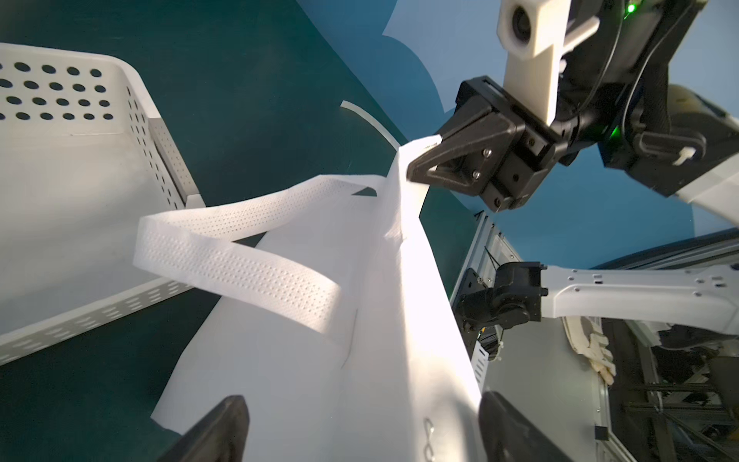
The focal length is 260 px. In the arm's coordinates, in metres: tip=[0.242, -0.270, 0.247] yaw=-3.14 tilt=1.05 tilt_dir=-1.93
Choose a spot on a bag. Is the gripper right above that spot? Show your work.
Bag: at (327, 335)
Where the gripper would land: (248, 391)
Error right in the image ≈ -0.005 m (as if seen from straight overhead; perspective puts the point's pixel right of the landing spot)
Error up in the image ≈ 0.022 m
Image right, in the arm's axes = (cos(yaw), sin(yaw)) = (cos(-3.14), sin(-3.14)) = (-1.000, -0.002)
Image up, in the arm's axes = (-sin(yaw), cos(yaw)) = (0.002, -1.000)
Move = error right × image right + error up × image up = -0.005 × (-1.000, -0.002) + 0.022 × (0.002, -1.000) = (0.005, -0.022) m
New position = tip + move = (0.242, -0.270) + (0.005, -0.022) = (0.247, -0.292) m
Distance to move = √(0.005² + (-0.022)²) = 0.023 m
Lined up (within 0.02 m)? 0.023 ≥ 0.02, so no
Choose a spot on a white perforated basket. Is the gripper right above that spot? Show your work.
White perforated basket: at (93, 169)
Where the gripper would land: (248, 391)
Error right in the image ≈ -0.190 m
Error up in the image ≈ 0.190 m
Image right, in the arm's axes = (cos(yaw), sin(yaw)) = (cos(-3.14), sin(-3.14)) = (-1.000, -0.002)
Image up, in the arm's axes = (-sin(yaw), cos(yaw)) = (0.002, -1.000)
Move = error right × image right + error up × image up = -0.190 × (-1.000, -0.002) + 0.190 × (0.002, -1.000) = (0.190, -0.190) m
New position = tip + move = (0.242, -0.270) + (0.190, -0.190) = (0.432, -0.460) m
Distance to move = √(0.190² + (-0.190)²) = 0.269 m
Lined up (within 0.02 m)? 0.269 ≥ 0.02, so no
